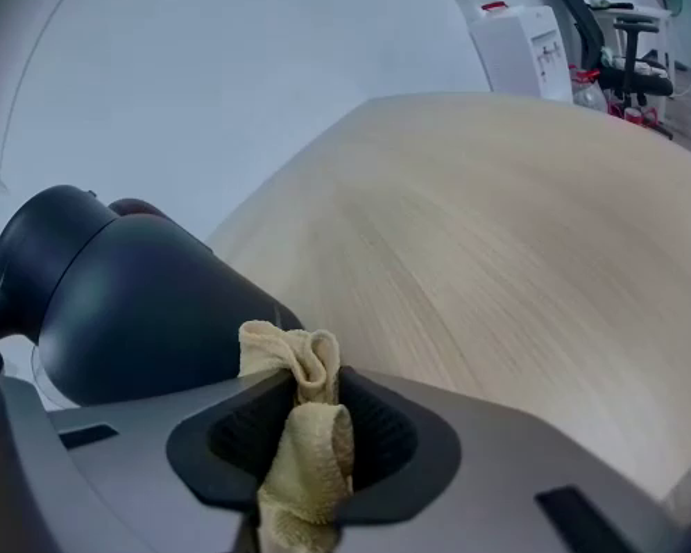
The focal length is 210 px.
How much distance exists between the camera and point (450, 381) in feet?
0.377

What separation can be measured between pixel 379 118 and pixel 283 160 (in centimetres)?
48.4

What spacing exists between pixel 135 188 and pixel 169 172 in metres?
0.219

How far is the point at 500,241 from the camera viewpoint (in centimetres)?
14.6

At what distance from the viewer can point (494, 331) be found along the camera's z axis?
11.7cm

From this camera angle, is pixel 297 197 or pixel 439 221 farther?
pixel 297 197

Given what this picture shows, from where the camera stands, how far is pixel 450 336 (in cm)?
13.1

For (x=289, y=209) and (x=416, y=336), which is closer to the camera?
(x=416, y=336)

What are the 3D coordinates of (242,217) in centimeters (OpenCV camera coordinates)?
(-36.0, -20.8, 67.1)

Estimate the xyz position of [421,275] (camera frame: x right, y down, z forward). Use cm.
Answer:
(6.0, 0.0, 16.8)

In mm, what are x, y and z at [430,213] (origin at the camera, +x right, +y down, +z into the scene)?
(85, -61, 202)

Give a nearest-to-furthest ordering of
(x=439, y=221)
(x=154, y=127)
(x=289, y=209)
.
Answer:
(x=439, y=221) < (x=289, y=209) < (x=154, y=127)

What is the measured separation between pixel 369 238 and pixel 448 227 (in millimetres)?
82

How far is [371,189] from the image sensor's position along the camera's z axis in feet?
0.943

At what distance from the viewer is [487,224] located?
16.0 centimetres

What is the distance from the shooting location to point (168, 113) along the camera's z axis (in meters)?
0.532

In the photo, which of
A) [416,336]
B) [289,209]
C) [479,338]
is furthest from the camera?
[289,209]

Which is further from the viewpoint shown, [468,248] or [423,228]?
[423,228]

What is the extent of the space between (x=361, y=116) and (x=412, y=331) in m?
0.727

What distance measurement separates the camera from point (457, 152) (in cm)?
23.4

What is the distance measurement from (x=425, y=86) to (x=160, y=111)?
1139mm

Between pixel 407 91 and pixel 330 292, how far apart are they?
1.004 meters

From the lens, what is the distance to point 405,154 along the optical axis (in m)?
0.296
